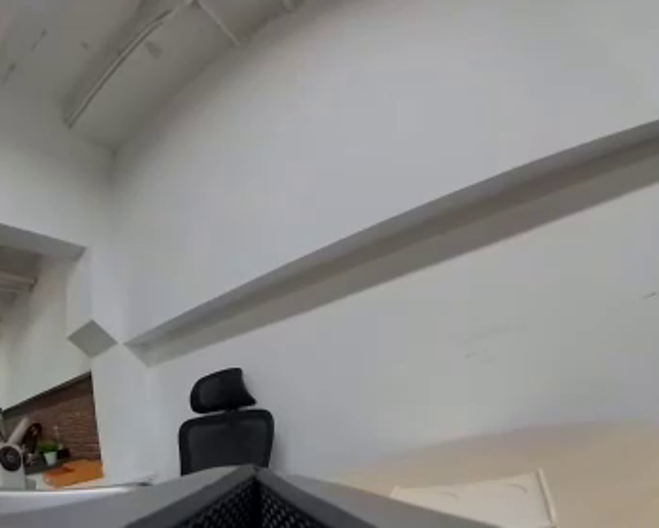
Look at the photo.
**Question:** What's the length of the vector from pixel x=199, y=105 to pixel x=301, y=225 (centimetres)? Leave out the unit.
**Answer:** 113.7

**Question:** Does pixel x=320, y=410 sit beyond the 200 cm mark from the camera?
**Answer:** No

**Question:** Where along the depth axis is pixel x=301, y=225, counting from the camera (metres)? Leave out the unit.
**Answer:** 1.046

